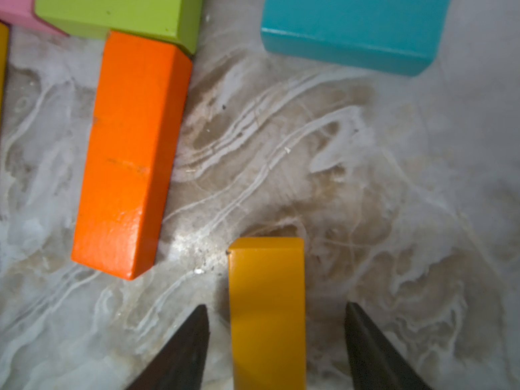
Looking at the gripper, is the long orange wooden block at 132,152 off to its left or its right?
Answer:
Left, I think.
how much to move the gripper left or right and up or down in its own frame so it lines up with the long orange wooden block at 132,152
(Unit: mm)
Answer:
To line the gripper up with the long orange wooden block at 132,152 in its own frame, it should move 57 mm to the left and 61 mm up.
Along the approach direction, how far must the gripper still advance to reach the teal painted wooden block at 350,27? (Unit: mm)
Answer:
I'd say 28 mm.
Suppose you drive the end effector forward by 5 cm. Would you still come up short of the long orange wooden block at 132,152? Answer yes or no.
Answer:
no
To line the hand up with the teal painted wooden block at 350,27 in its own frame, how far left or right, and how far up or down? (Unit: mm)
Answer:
You'd move 24 mm to the right and 99 mm up.
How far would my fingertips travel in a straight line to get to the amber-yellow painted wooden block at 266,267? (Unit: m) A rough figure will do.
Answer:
0.03 m.
